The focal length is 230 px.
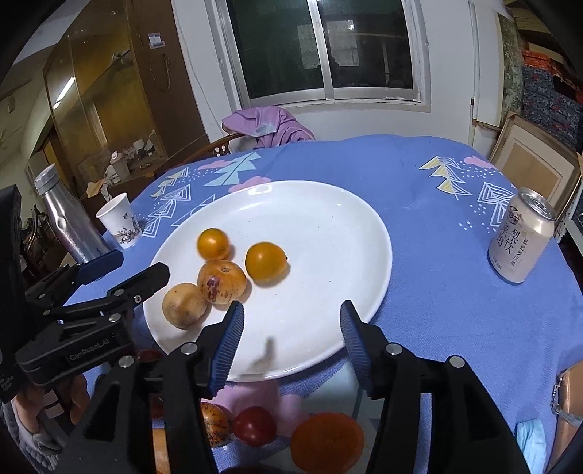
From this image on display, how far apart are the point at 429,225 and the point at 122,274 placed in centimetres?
45.1

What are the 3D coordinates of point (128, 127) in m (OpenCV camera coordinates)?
(-1.219, -0.841, 1.216)

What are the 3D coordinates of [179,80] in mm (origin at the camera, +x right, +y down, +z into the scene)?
(-655, -932, 965)

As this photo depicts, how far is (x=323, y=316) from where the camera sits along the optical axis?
0.177 m

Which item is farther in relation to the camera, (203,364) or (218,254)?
(218,254)

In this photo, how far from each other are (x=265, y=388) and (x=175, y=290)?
0.378 feet

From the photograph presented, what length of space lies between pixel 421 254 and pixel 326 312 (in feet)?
0.407

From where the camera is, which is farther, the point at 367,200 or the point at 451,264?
the point at 367,200

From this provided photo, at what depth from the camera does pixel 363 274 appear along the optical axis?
0.628 feet

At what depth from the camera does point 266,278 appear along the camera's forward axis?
0.203 metres

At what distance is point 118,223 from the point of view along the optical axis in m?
0.301

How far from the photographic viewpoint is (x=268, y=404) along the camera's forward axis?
0.134 metres

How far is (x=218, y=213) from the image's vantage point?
29.9 cm

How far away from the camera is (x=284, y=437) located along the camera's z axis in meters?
0.112

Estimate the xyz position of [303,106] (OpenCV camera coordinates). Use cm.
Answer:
(6.9, -75.9, 115.3)

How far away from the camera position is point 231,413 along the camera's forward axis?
13.0 cm

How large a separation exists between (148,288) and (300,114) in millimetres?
1290

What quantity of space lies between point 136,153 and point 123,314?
1.710 m

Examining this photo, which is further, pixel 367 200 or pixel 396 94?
pixel 396 94

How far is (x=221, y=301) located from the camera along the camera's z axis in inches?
7.06

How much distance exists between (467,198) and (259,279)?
0.322 metres

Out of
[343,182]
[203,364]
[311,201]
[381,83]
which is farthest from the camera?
[381,83]

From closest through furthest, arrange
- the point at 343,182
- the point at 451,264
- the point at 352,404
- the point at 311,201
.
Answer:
1. the point at 352,404
2. the point at 451,264
3. the point at 311,201
4. the point at 343,182
